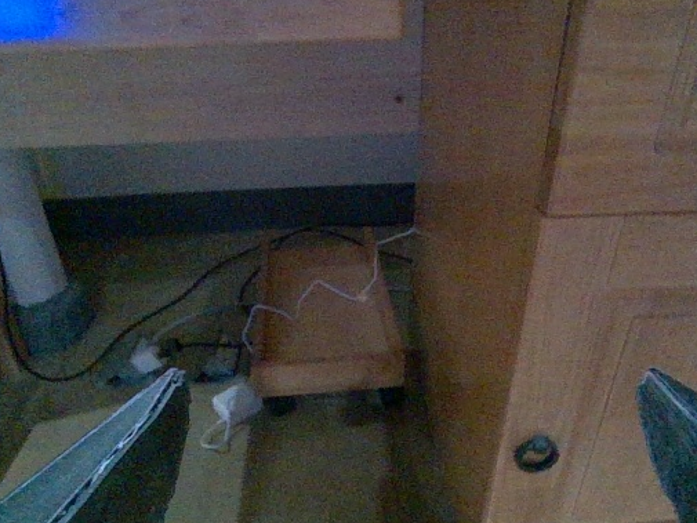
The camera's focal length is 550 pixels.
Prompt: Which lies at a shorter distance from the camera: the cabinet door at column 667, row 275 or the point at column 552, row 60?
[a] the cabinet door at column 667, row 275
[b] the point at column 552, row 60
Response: [b]

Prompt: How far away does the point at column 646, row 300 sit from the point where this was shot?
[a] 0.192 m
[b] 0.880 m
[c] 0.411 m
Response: [c]

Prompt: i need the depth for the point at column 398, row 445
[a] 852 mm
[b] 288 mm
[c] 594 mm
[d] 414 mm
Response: [a]

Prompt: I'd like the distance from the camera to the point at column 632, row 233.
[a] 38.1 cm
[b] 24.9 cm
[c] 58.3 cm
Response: [a]

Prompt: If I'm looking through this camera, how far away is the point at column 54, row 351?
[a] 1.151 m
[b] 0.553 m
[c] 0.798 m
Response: [a]

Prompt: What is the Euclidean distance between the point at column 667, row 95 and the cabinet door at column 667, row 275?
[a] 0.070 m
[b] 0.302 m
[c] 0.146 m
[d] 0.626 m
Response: [c]

